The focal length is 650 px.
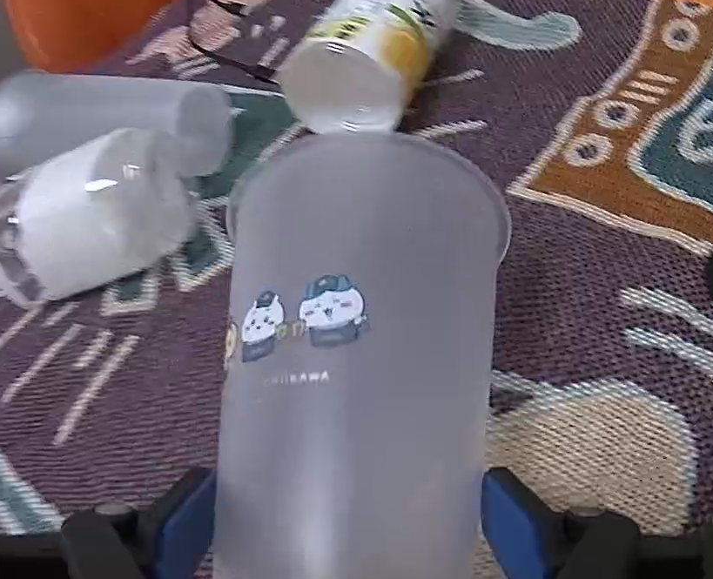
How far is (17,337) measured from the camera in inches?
12.15

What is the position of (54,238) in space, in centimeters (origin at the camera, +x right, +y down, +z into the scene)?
(-13.8, -2.5, 27.4)

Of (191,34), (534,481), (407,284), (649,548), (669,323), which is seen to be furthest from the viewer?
(191,34)

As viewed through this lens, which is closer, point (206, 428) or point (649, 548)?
point (649, 548)

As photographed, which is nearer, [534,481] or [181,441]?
[534,481]

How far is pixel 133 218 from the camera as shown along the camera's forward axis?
0.281 meters

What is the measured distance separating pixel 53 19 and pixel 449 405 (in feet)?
2.503

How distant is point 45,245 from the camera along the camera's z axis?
277mm

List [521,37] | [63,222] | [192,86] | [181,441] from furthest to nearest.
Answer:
[521,37] → [192,86] → [63,222] → [181,441]

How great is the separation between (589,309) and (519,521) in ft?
0.426

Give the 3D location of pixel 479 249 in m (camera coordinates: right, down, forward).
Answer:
(0.031, -0.010, 0.161)

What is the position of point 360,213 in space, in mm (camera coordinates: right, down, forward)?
(1, -18, 153)

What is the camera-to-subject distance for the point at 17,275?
28.9 cm

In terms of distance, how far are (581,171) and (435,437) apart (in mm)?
180

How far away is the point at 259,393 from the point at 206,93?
24.5 centimetres

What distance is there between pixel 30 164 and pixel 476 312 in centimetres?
30.9

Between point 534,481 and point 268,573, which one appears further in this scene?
point 534,481

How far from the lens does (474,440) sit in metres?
0.138

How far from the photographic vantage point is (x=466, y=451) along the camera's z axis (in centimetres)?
13.4

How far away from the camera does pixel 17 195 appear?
0.922 ft

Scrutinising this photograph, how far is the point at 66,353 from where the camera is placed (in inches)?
11.37

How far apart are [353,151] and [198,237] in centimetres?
17.1

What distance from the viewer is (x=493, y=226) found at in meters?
0.171
